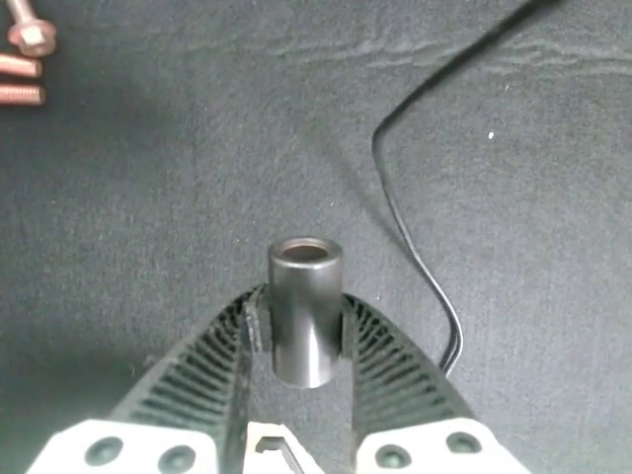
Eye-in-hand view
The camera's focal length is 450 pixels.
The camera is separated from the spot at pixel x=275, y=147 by 0.240 meters.
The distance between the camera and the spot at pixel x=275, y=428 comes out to 0.259 meters.
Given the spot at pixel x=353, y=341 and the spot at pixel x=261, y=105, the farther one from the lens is the spot at pixel x=261, y=105.
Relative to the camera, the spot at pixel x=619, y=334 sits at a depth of 0.267 meters.
